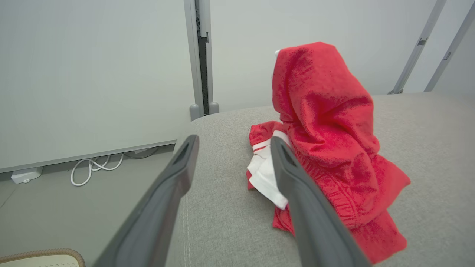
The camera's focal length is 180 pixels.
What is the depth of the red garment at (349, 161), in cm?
15.8
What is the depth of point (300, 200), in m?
0.071
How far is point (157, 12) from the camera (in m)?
0.528
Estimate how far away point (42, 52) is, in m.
0.490
